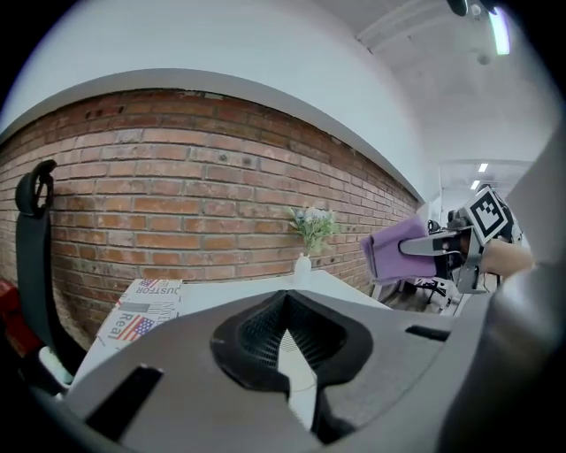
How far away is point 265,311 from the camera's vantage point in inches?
3.02

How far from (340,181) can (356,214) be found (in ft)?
0.808

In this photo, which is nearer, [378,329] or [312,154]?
[378,329]

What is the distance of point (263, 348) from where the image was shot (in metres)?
0.068

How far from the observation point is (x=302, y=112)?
1.422ft

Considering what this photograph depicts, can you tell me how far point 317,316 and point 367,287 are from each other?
4.242 feet

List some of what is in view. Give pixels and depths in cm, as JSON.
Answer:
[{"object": "cloth", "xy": [394, 248], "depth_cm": 20.2}]

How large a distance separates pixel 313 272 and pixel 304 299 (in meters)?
0.585

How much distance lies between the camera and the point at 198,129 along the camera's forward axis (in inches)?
14.00

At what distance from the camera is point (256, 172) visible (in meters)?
0.474

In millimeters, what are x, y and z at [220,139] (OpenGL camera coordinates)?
(-224, 305, -397)

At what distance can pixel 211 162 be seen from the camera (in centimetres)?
39.8

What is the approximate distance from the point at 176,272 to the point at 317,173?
0.714 metres

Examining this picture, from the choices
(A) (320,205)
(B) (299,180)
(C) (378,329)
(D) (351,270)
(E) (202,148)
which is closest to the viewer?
(C) (378,329)

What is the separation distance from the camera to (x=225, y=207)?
1.449 ft

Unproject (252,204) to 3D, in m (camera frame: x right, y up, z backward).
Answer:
(-0.117, 0.078, -0.483)

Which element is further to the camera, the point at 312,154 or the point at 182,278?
the point at 312,154

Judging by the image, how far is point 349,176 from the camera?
2.341 ft
